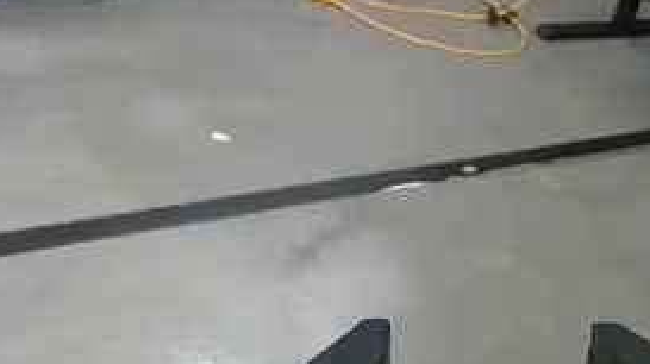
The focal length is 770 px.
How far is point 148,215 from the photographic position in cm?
179.0

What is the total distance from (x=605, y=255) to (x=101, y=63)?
1.48m

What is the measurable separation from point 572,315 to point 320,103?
957 mm

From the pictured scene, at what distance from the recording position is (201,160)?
1974 mm

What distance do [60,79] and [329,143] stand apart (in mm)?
749

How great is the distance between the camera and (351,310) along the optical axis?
1.62 metres

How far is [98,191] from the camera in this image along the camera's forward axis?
1842mm

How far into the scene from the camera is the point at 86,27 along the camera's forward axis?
7.955 ft

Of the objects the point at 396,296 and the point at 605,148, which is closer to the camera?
the point at 396,296

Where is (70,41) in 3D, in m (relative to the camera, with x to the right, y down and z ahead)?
(-0.728, -0.404, 2.351)

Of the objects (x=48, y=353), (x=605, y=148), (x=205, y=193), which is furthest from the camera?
(x=605, y=148)

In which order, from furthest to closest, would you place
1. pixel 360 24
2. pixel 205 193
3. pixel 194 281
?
pixel 360 24
pixel 205 193
pixel 194 281

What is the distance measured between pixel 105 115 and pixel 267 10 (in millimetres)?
801

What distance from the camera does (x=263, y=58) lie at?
2.41m

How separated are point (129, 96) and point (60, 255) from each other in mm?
631

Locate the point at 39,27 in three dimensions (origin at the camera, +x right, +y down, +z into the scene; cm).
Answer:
(-83.3, -45.3, 240.3)

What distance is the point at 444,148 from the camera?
7.000 feet

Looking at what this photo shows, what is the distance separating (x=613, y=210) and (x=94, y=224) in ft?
4.25

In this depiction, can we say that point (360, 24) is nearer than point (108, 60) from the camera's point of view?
No

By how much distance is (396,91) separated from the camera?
2352 mm

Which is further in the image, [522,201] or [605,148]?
[605,148]

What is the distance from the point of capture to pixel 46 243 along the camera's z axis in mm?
1690

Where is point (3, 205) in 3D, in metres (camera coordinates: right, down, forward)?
(-0.696, 0.055, 1.772)
